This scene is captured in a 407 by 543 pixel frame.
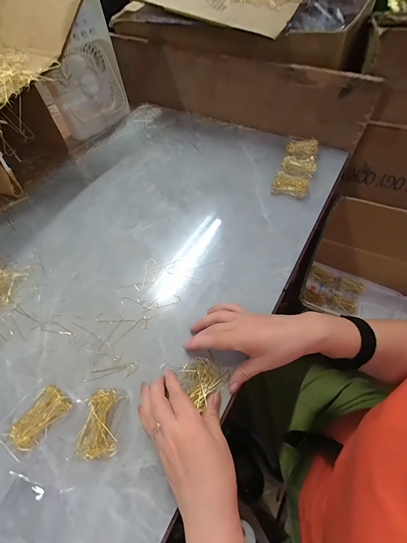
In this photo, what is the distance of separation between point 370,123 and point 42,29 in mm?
708

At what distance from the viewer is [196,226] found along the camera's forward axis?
1.621 ft

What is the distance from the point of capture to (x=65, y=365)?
359mm

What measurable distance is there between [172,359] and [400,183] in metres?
0.71

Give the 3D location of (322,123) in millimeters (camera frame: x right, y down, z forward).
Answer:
(301, -374, 646)

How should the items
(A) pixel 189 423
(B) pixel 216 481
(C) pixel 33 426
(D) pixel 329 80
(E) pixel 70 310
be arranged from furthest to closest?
(D) pixel 329 80
(E) pixel 70 310
(C) pixel 33 426
(A) pixel 189 423
(B) pixel 216 481

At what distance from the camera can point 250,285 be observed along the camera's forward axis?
415 mm

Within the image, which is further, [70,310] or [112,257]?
[112,257]

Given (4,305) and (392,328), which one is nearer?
(392,328)

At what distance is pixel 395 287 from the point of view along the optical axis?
77.2 centimetres

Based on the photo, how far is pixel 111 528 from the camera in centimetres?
26.6

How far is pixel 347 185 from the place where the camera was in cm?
72.1

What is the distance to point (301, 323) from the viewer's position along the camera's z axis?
0.32 m

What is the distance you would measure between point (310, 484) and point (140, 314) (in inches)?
13.11

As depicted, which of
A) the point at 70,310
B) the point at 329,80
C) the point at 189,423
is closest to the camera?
the point at 189,423

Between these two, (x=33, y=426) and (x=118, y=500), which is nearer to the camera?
(x=118, y=500)

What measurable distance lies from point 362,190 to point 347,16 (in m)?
0.42

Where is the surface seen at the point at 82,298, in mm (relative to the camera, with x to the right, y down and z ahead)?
(-199, 44, 420)

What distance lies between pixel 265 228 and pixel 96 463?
0.43 metres

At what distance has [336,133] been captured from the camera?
626 mm

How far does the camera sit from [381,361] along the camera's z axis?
13.36 inches

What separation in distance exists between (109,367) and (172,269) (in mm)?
178

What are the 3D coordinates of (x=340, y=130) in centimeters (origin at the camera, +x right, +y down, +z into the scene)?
(32.7, -33.6, 60.9)
